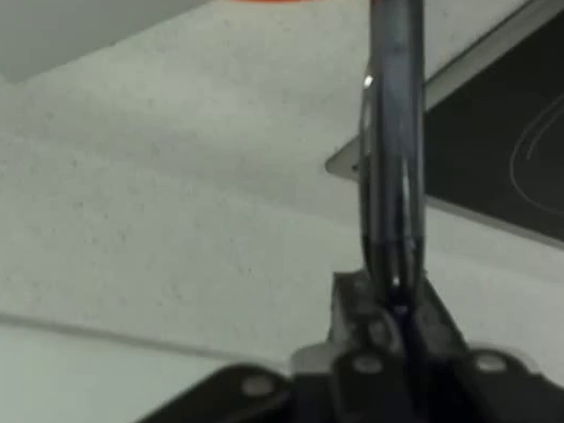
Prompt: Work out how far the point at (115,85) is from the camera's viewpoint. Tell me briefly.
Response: Estimated at 38.0 cm.

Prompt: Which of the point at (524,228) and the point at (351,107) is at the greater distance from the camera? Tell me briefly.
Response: The point at (524,228).

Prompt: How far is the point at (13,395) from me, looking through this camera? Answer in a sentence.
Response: The camera is 35.4 cm from the point at (13,395).

